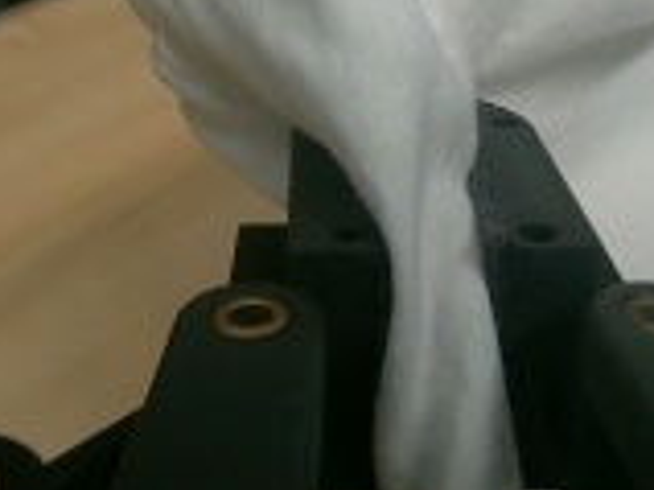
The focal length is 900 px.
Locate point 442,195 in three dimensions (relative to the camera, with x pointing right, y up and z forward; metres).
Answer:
(0.011, 0.005, 0.086)

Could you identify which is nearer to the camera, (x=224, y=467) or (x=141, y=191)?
(x=224, y=467)

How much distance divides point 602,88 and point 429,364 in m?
0.064

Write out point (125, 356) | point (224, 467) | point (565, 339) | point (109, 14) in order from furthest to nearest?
point (109, 14) → point (125, 356) → point (565, 339) → point (224, 467)

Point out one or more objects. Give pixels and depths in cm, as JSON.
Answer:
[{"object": "fabric", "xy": [433, 273], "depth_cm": 8.2}]

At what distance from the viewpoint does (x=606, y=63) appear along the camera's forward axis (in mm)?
125

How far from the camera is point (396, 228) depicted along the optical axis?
0.082m

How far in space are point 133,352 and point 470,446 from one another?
229 millimetres

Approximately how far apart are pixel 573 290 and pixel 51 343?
9.72 inches

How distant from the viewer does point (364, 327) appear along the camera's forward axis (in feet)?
0.266

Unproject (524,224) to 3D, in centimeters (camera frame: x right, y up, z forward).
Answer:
(1.8, 0.2, 8.0)

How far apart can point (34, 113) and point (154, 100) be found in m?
0.048

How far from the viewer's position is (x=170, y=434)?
0.060m

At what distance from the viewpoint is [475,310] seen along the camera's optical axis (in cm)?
8.1

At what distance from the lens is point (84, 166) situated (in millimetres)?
339

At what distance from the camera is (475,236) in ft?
0.277

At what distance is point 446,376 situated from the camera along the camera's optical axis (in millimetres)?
80

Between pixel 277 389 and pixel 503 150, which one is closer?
pixel 277 389
